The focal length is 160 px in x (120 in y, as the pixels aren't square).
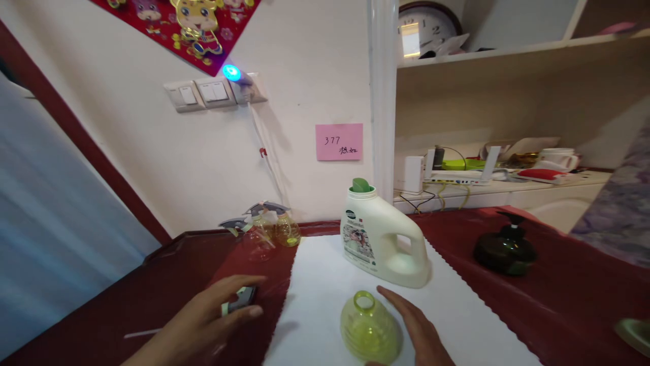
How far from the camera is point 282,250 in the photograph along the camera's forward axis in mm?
502

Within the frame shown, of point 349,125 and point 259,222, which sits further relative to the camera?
point 259,222

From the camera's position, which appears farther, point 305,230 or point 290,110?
point 305,230

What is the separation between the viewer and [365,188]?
12.93 inches

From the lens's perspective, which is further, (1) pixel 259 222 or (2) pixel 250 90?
(1) pixel 259 222

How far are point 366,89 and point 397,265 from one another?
55.5 centimetres

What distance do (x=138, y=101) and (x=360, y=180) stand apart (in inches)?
25.75

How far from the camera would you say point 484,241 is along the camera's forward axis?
0.37 m

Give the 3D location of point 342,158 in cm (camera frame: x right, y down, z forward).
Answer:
(7.2, -10.2, 50.2)

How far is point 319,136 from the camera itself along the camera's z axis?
47.5 cm

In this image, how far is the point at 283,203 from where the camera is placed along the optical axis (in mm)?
582

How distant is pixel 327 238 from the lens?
505 mm

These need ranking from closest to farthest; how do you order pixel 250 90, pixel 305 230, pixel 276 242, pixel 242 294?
pixel 242 294, pixel 250 90, pixel 276 242, pixel 305 230

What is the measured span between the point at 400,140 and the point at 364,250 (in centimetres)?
71.1

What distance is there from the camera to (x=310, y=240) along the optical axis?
0.51 meters

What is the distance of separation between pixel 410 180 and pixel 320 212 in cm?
36.5

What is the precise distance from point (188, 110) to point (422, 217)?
0.85 metres

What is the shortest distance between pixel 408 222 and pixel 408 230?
19 mm

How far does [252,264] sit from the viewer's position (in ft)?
1.49

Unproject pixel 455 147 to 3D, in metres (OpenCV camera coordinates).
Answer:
(0.698, -0.241, 0.822)

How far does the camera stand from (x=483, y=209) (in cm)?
58.2

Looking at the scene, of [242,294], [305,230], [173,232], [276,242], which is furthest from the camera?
[173,232]

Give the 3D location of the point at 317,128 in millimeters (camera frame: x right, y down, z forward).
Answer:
(-7, -206, 465)
